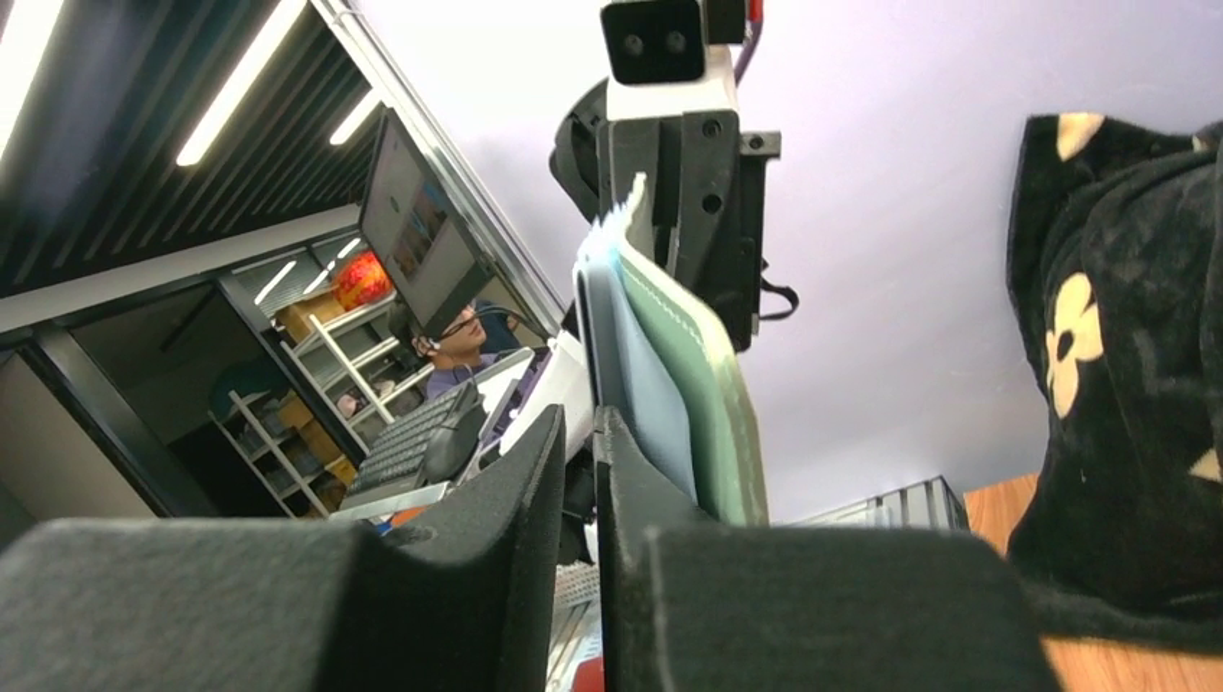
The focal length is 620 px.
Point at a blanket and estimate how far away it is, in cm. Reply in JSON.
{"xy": [1140, 375], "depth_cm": 41.4}
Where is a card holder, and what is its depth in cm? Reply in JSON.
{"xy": [700, 382], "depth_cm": 12.5}
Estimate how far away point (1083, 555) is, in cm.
46.3
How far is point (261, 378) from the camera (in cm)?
435.8
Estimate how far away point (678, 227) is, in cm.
23.8
